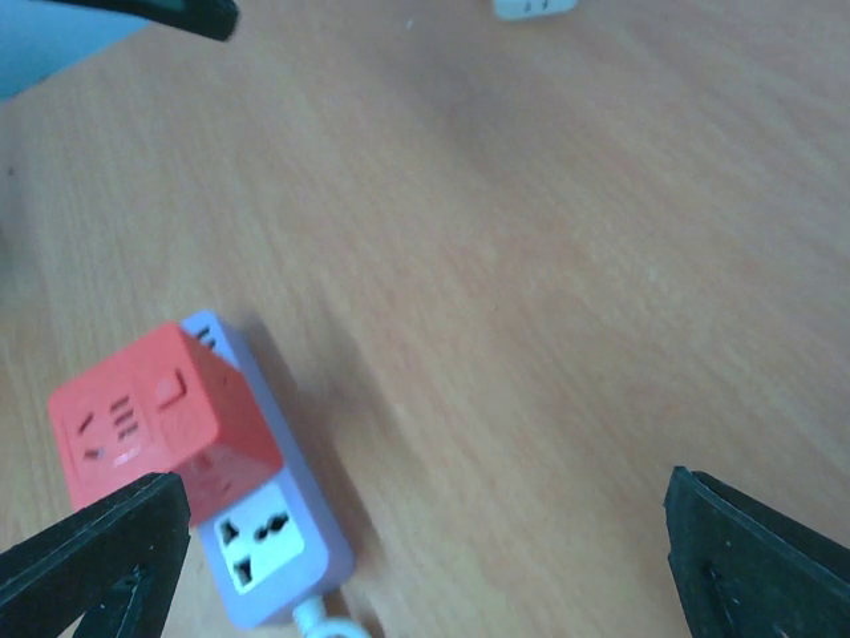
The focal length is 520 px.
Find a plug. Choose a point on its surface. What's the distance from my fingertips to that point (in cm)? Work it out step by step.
Where the fingertips would meet: at (424, 500), depth ≈ 9.5 cm
Plug: at (164, 406), depth ≈ 19.3 cm
Ahead = object depth − fingertip depth = 19.3 − 9.5 = 9.8 cm
Right of the fingertips ≈ -9.6 cm
Down from the fingertips ≈ 0.0 cm
Straight-line distance = √(ahead² + right² + down²) = √(9.8² + (-9.6)² + 0.0²) = 13.7 cm
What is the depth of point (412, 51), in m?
0.402
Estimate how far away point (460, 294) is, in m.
0.294
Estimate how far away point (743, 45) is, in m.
0.335
